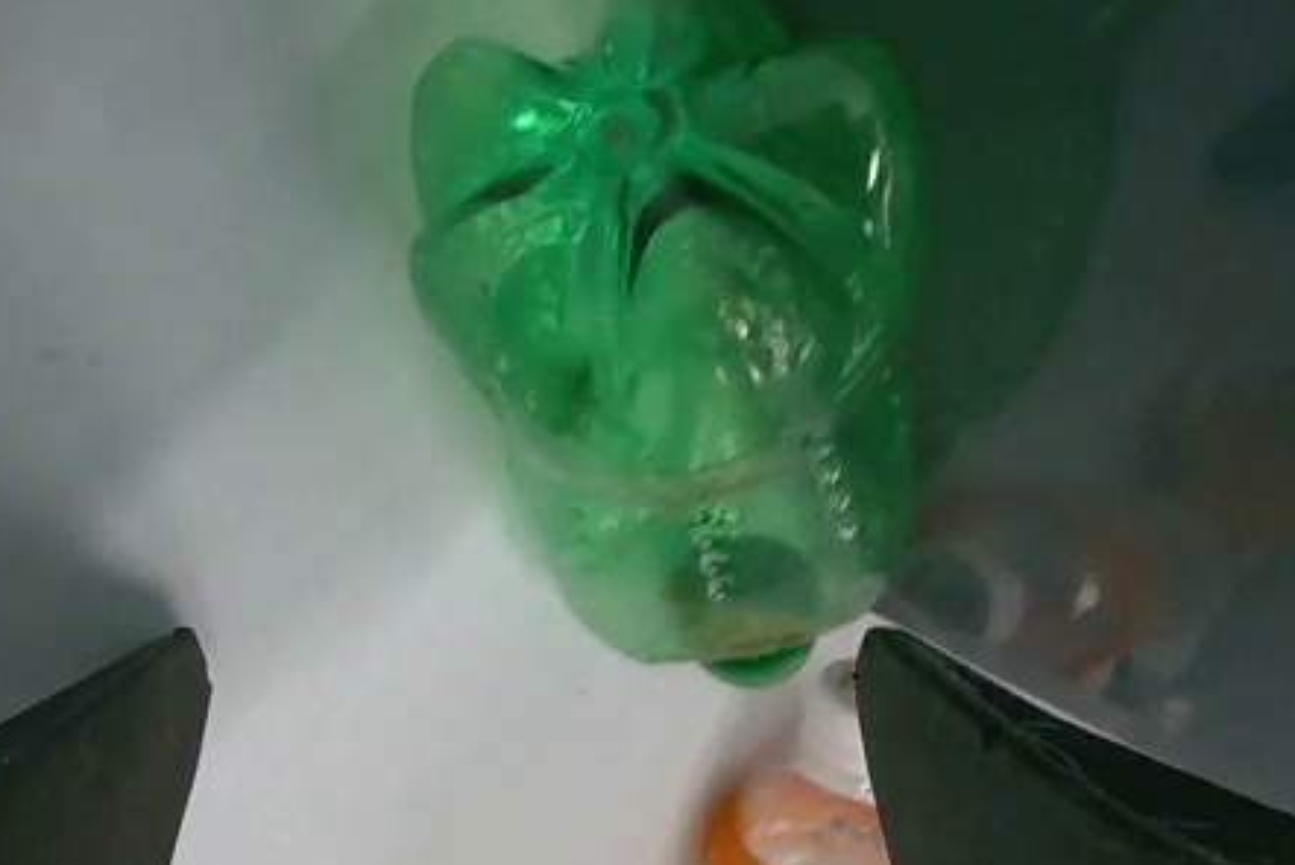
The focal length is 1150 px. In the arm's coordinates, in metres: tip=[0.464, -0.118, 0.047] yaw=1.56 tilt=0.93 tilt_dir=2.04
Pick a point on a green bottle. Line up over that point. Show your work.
Green bottle: at (663, 250)
Spot straight below the gripper: (344, 564)
Error right in the picture ≈ 0.006 m
Error up in the picture ≈ 0.054 m
Picture right, in the arm's axes = (cos(yaw), sin(yaw)) = (cos(1.56), sin(1.56)) = (0.011, 1.000)
Picture up, in the arm's axes = (-sin(yaw), cos(yaw)) = (-1.000, 0.011)
Move = error right × picture right + error up × picture up = 0.006 × (0.011, 1.000) + 0.054 × (-1.000, 0.011) = (-0.054, 0.007) m
Goal = tip + move = (0.464, -0.118) + (-0.054, 0.007) = (0.410, -0.111) m
Distance to move = √((-0.054)² + 0.007²) = 0.054 m
Lined up before the move (within 0.02 m)? 0.054 ≥ 0.02, so no
